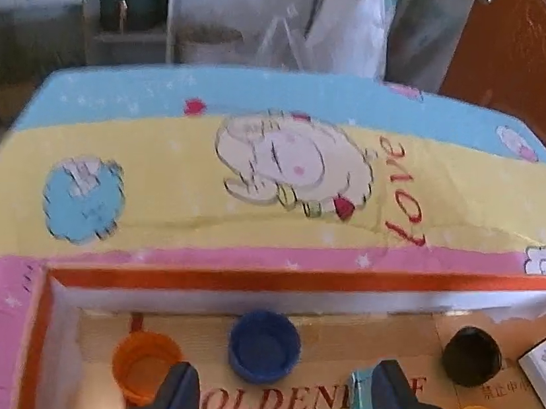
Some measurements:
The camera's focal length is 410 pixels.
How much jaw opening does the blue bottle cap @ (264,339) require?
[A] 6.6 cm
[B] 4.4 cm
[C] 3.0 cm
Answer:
C
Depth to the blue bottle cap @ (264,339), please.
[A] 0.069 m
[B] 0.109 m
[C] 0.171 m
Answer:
C
